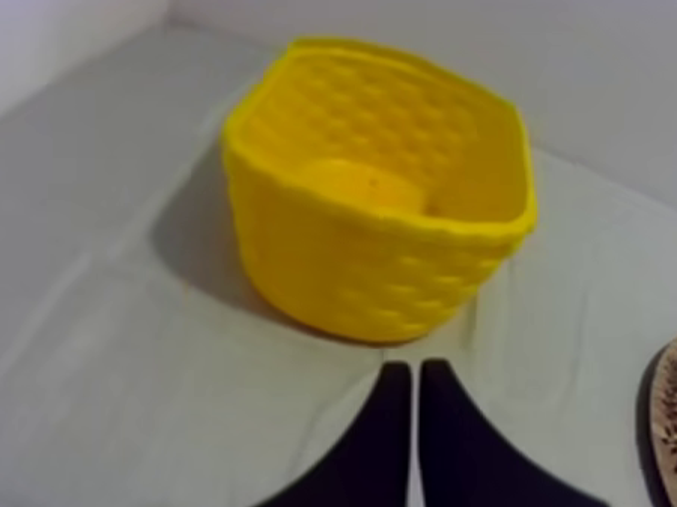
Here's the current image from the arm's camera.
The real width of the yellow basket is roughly 181 mm.
